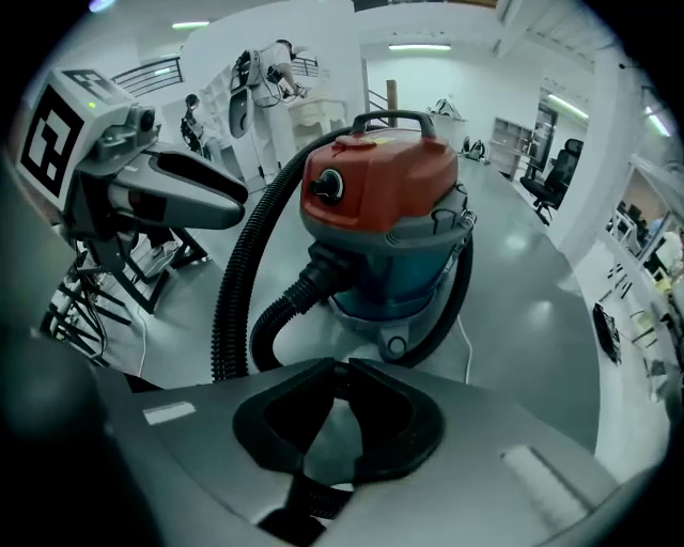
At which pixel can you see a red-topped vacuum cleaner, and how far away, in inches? [379, 198], 6.3 in
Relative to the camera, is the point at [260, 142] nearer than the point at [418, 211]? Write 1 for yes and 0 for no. 0
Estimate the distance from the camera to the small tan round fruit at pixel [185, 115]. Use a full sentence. The camera can't see the small tan round fruit from here.
